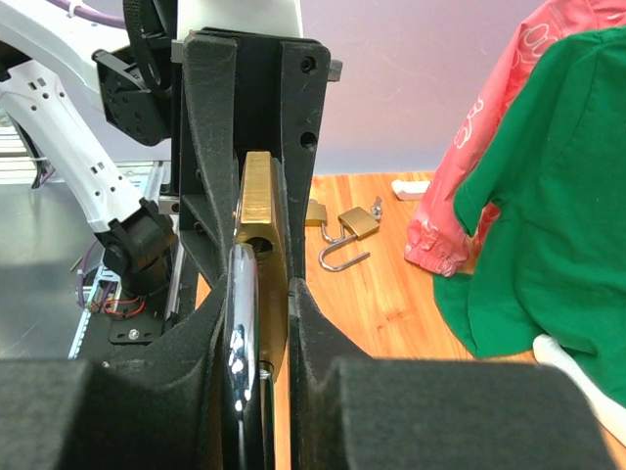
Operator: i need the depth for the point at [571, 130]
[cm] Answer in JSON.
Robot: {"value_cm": 41.9}
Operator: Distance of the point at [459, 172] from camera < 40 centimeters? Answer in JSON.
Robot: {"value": false}
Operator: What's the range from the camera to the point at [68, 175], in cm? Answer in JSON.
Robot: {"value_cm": 45.5}
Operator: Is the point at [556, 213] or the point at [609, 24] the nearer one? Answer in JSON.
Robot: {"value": "point at [609, 24]"}
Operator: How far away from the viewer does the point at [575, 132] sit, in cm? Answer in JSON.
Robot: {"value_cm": 41.7}
